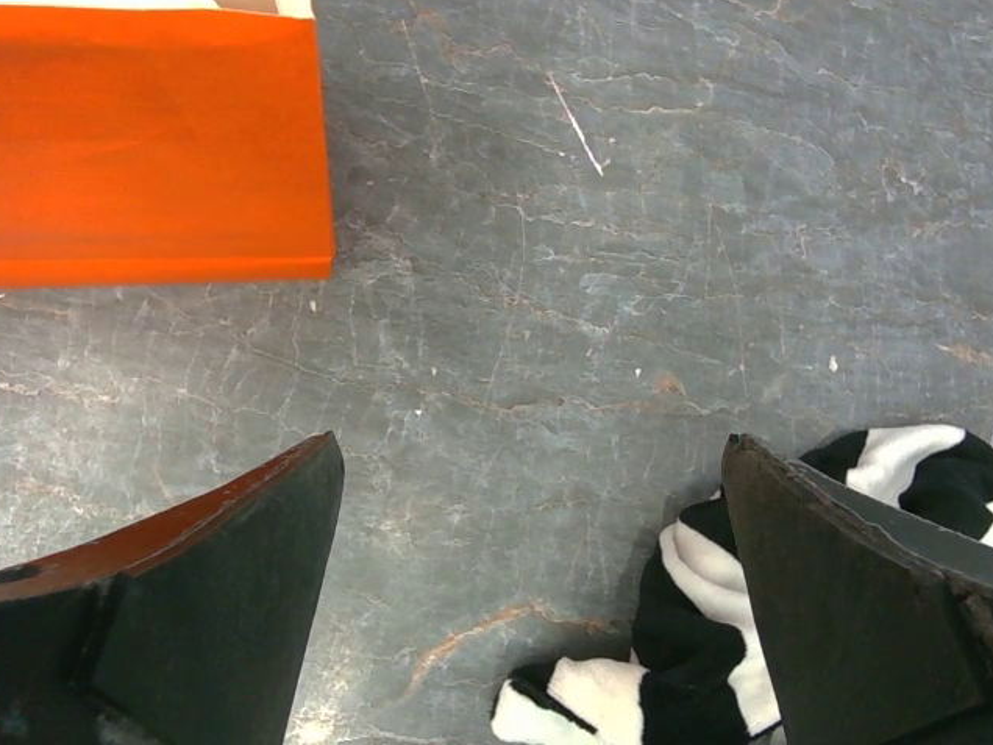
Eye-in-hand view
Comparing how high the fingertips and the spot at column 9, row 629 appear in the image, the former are higher.
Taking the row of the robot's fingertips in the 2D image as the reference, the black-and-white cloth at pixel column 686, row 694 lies below it.
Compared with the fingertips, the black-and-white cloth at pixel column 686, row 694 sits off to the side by 73mm to the right.
